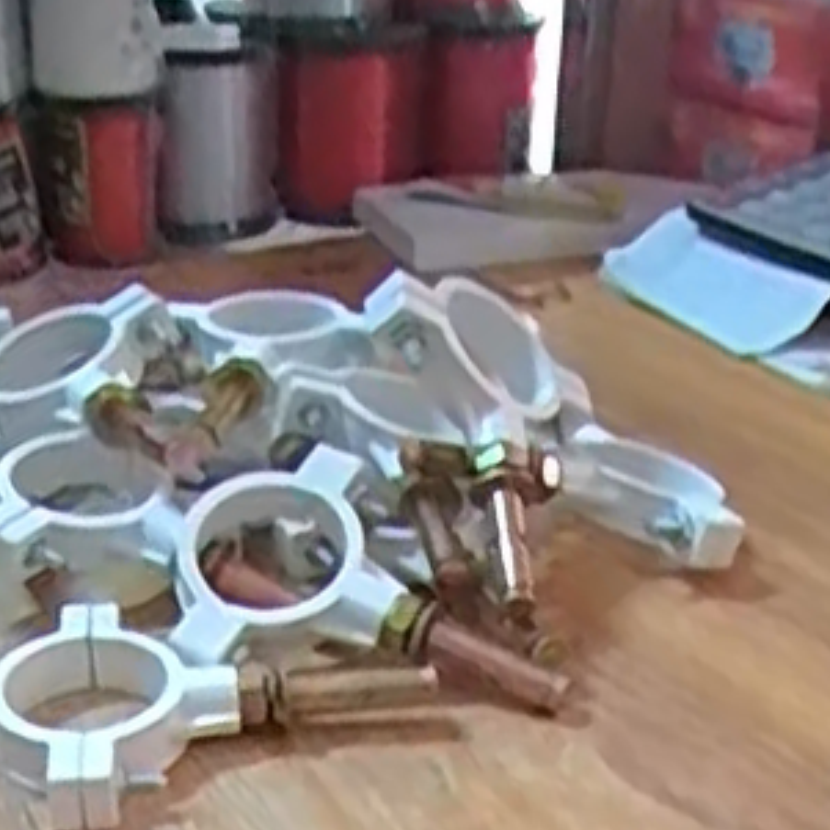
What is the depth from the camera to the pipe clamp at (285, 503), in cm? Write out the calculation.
Edges: (173, 587), (408, 588)
Real size parallel to the image plane ≈ 7.1 cm
Apparent size = √((408 - 173)² + (588 - 587)²) = 235 px
Focal length ≈ 1600 px
Depth = focal length · real size / apparent size = 1600 · 7.1 / 235 = 48.3 cm
